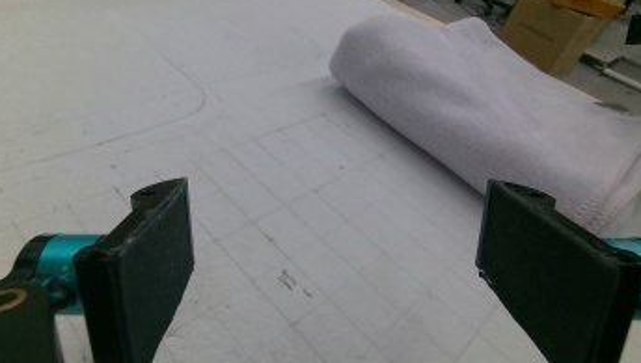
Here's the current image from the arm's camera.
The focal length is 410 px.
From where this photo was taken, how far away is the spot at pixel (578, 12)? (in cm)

About 232.3 centimeters

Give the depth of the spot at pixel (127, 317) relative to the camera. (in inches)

About 2.5 inches

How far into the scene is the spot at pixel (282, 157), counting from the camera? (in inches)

About 8.6 inches

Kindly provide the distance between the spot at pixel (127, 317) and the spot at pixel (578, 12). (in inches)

About 112.5 inches

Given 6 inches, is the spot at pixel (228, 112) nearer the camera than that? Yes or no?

No

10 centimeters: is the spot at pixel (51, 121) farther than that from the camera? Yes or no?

Yes

